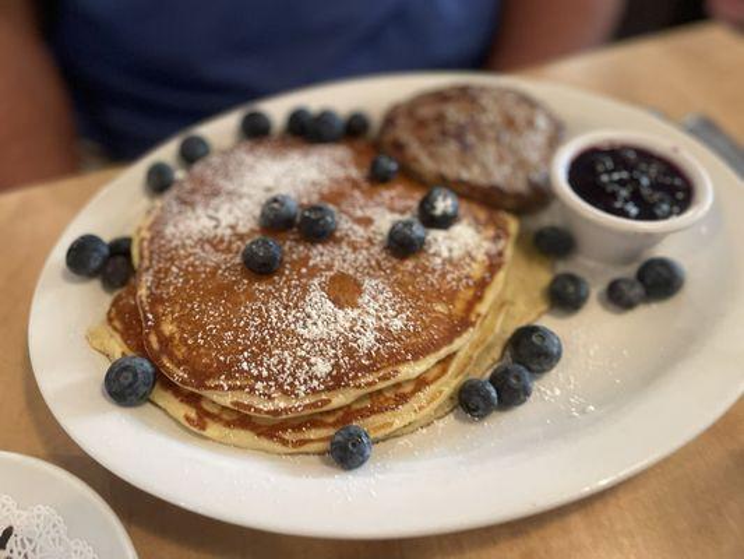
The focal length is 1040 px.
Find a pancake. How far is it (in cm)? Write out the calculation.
Location: (365, 408)
Opposite edges: (159, 404), (545, 308)
Size in pixels = sqrt((545 - 159)^2 + (404 - 308)^2) = 398 px
Actual size ≈ 13.6 cm
Depth = focal length * actual size / size in pixels = 1040 * 13.6 / 398 = 35.5 cm
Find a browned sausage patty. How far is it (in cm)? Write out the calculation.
Location: (476, 143)
Opposite edges: (383, 122), (549, 160)
Size in pixels = sqrt((549 - 383)^2 + (160 - 122)^2) = 170 px
Actual size ≈ 7.0 cm
Depth = focal length * actual size / size in pixels = 1040 * 7.0 / 170 = 42.8 cm
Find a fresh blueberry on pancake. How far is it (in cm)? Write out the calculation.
Location: (535, 348)
Opposite edges: (510, 338), (560, 358)
Size in pixels = sqrt((560 - 510)^2 + (358 - 338)^2) = 54 px
Actual size ≈ 1.9 cm
Depth = focal length * actual size / size in pixels = 1040 * 1.9 / 54 = 36.6 cm
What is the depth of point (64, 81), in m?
0.56
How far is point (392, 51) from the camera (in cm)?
54.0
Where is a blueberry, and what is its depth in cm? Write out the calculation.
Location: (130, 380)
Opposite edges: (110, 397), (151, 362)
Size in pixels = sqrt((151 - 110)^2 + (397 - 362)^2) = 54 px
Actual size ≈ 1.8 cm
Depth = focal length * actual size / size in pixels = 1040 * 1.8 / 54 = 34.7 cm
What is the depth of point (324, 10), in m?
0.51
